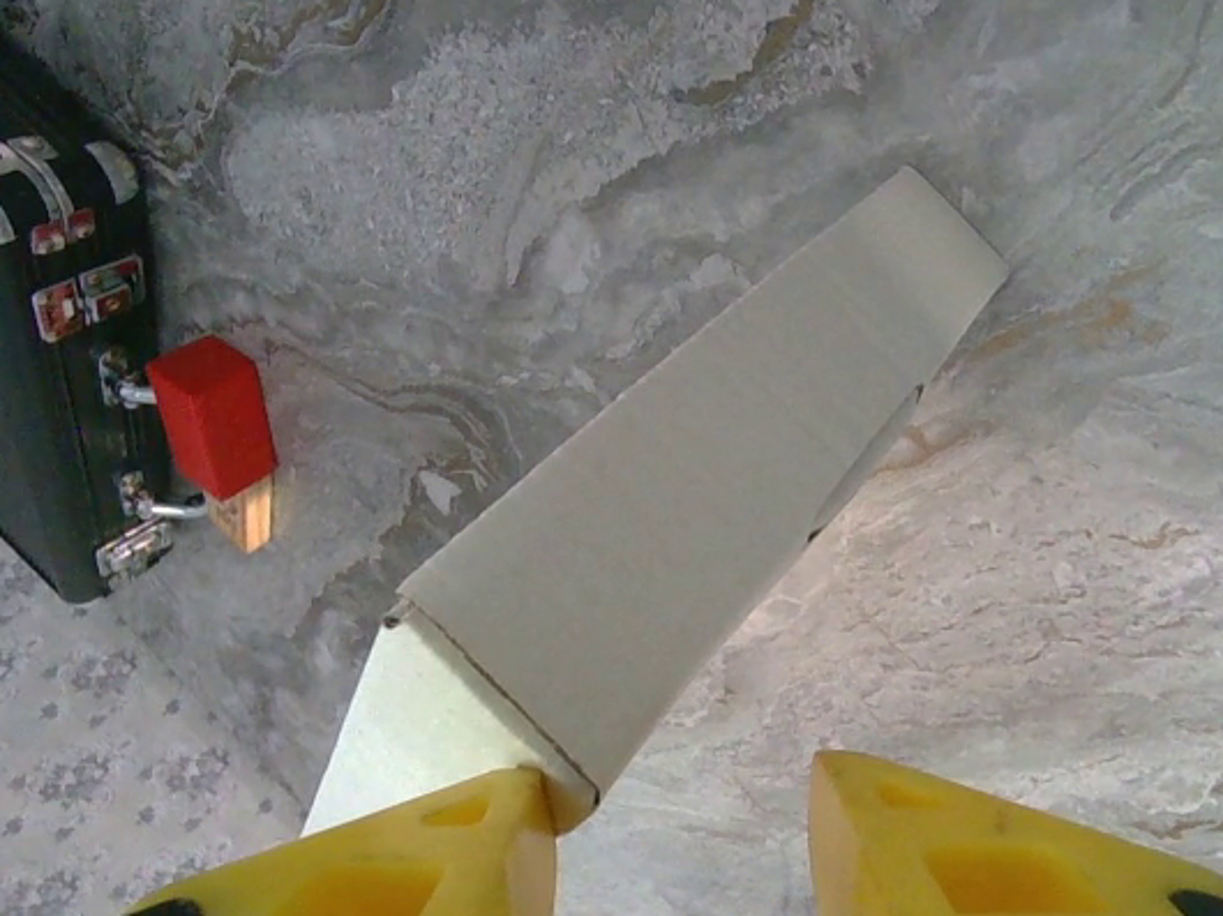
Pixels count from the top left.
### If the image were mistakenly rotated 180 degrees, which side of centre would the red block located at x=208, y=391 land on, left or right?
right

### If each half of the frame held a separate inventory, which half's inventory, right or left, would be missing the red block located at x=208, y=391?
right

### If the black case located at x=35, y=446 were pushed a little toward the right edge of the frame, would it get farther from the centre?
no

